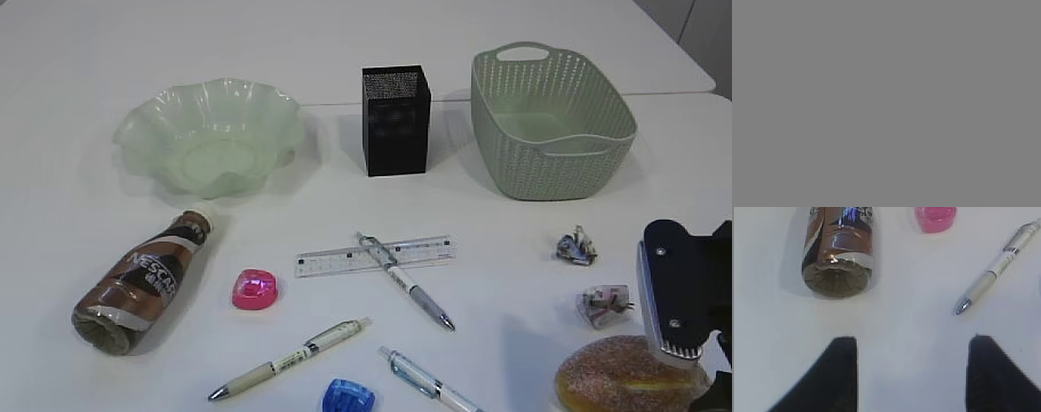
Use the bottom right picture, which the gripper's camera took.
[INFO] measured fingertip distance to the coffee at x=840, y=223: 278 millimeters
